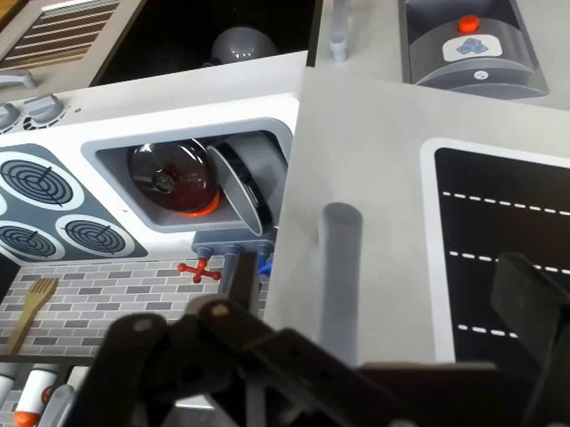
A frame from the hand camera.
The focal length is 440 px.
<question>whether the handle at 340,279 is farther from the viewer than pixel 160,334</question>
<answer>Yes.</answer>
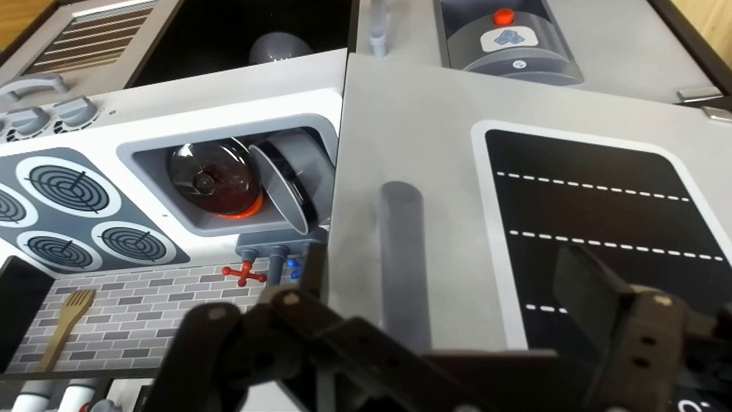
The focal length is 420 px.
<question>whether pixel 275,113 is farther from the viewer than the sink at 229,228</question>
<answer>No.</answer>
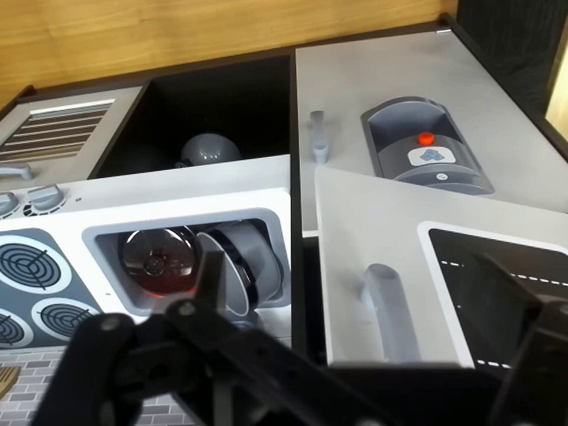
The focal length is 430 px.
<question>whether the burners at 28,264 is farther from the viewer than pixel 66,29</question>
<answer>No.</answer>
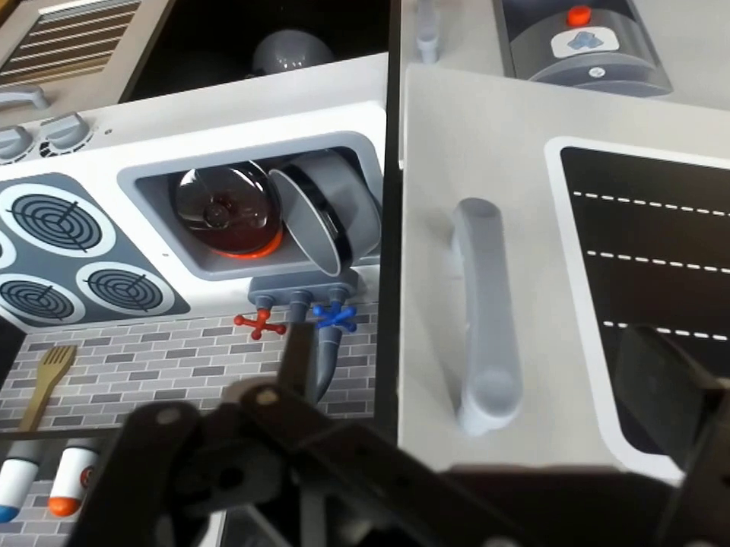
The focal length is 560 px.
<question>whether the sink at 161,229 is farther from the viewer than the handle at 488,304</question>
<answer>Yes.</answer>
